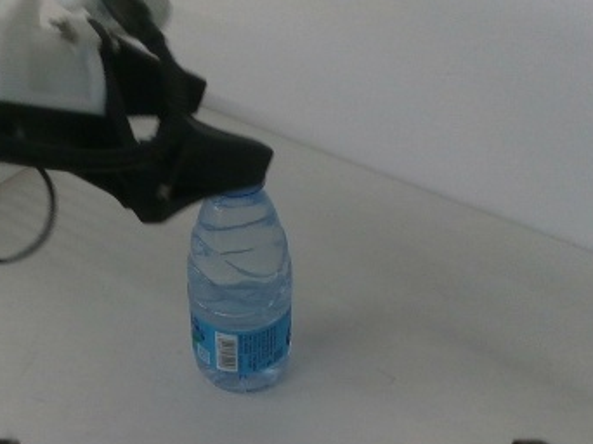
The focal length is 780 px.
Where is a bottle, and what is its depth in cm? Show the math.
Position in the image: (240, 266)
Endpoints: (189, 289), (290, 289)
Apparent size = 290 - 189 = 101 px
Physical size: about 6.0 cm
Depth = focal length * physical size / apparent size = 780 * 6.0 / 101 = 46.3 cm
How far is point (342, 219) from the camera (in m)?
0.654
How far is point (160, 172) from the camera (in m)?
0.352
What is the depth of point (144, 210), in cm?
36.4
